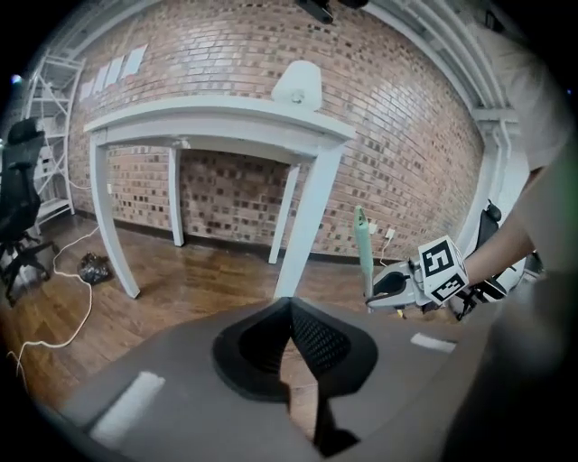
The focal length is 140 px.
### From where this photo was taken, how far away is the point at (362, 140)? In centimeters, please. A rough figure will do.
76 cm

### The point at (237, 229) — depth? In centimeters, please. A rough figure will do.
95 cm

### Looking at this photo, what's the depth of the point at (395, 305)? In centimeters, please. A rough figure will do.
20 cm

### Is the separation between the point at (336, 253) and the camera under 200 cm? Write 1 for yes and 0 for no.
1

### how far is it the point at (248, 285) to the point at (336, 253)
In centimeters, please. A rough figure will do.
77 cm

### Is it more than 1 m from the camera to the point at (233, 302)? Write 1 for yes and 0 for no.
0

